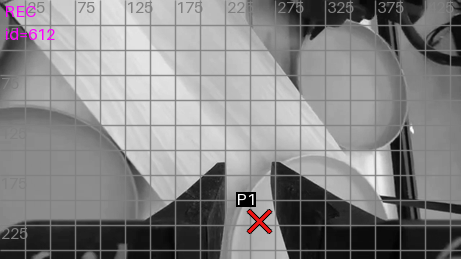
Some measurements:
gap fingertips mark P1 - 0.153 metres
